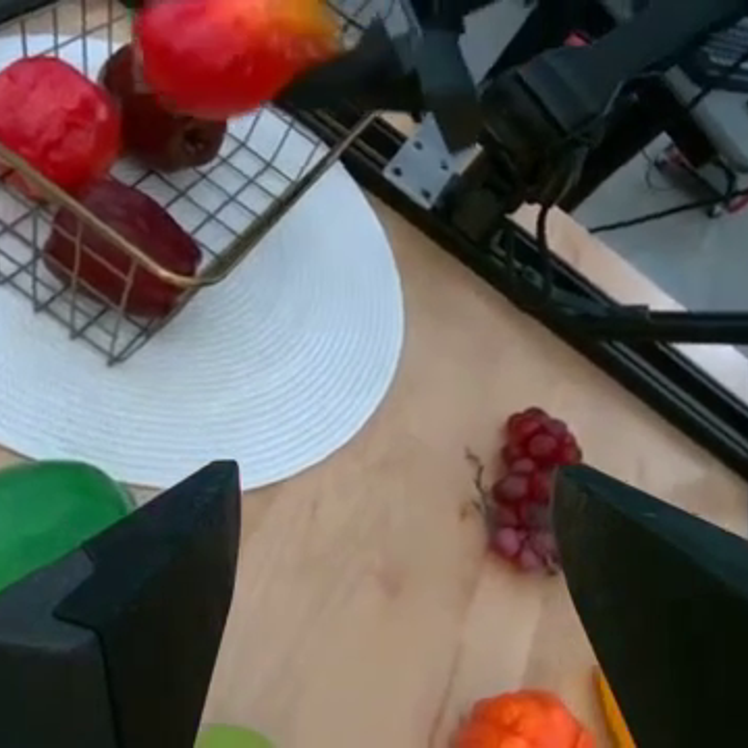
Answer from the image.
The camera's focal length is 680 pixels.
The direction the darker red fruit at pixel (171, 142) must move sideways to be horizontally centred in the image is right.
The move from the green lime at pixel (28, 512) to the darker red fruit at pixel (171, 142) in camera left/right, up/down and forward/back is 2 centimeters to the right, 20 centimeters up and 15 centimeters forward.
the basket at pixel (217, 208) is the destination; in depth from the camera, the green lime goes farther
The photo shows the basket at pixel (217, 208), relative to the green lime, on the right.
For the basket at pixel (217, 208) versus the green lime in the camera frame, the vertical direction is up.
